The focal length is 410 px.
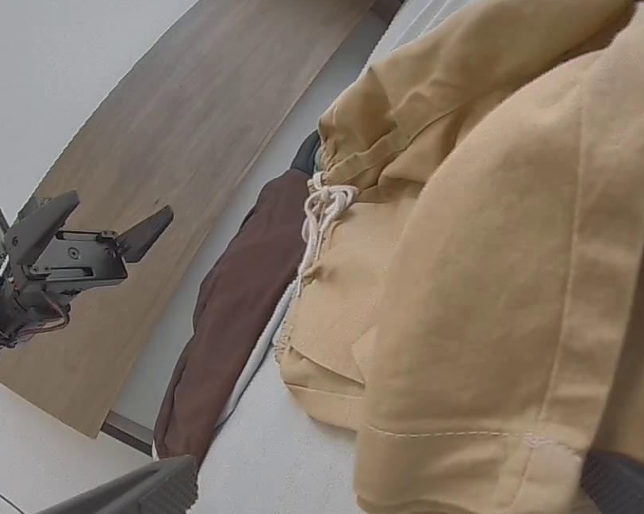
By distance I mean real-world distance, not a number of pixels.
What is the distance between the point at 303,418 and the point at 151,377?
0.754 m

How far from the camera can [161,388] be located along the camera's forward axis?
880mm

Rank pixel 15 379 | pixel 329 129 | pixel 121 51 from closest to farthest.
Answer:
pixel 329 129 → pixel 15 379 → pixel 121 51

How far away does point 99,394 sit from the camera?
2.675ft

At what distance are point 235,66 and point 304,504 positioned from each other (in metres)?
1.048

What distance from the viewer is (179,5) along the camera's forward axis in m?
1.016

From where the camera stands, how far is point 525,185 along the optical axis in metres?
0.071

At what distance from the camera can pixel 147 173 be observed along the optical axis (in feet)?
2.997

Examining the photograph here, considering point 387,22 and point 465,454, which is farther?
point 387,22

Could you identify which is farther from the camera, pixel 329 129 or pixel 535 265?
pixel 329 129

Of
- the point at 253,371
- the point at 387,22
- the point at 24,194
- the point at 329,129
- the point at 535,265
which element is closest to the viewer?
the point at 535,265

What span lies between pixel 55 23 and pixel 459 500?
1296mm

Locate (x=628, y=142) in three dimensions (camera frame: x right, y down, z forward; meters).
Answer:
(0.049, -0.019, 0.054)

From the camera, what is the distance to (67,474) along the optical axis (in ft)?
2.482

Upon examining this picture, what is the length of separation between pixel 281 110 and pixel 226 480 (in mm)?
914

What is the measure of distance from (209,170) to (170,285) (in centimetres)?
27.8

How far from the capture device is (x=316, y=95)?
42.65 inches

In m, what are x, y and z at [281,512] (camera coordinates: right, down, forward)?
(-0.025, 0.136, 0.201)

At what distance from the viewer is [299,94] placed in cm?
105.2

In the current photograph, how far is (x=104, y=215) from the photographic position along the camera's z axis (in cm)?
87.6

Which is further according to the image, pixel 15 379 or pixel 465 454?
pixel 15 379

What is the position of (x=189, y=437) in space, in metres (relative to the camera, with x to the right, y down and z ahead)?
(-0.136, 0.179, 0.391)

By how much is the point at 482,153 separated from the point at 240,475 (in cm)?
28.8
